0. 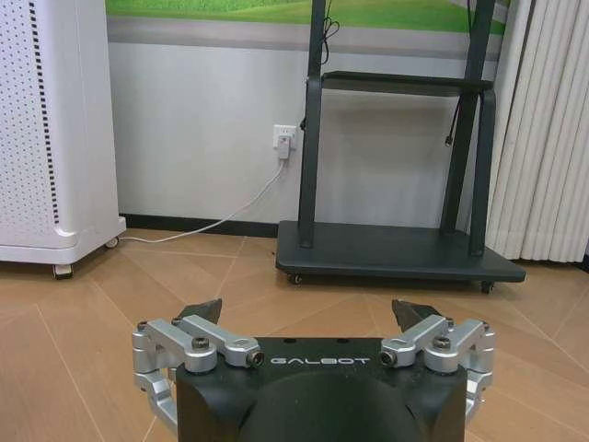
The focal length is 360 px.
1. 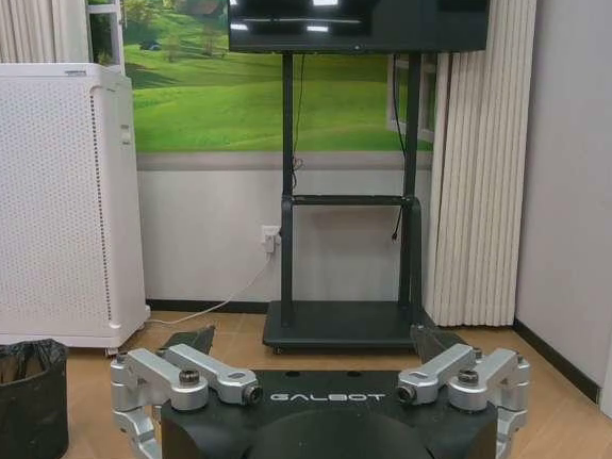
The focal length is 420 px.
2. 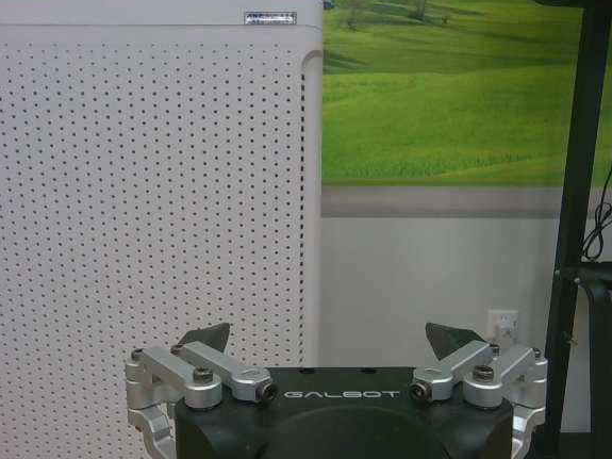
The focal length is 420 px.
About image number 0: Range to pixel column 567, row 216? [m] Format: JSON {"estimate_m": 1.21}
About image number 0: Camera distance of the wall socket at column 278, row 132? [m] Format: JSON {"estimate_m": 1.32}
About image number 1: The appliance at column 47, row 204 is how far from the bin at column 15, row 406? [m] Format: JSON {"estimate_m": 0.75}
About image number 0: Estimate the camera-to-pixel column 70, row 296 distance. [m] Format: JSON {"estimate_m": 0.88}
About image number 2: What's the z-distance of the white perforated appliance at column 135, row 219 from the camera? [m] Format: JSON {"estimate_m": 0.61}
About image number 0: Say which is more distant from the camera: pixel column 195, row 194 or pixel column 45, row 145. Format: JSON {"estimate": "pixel column 195, row 194"}
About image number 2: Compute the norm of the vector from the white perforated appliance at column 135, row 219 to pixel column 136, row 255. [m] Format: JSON {"estimate_m": 0.05}
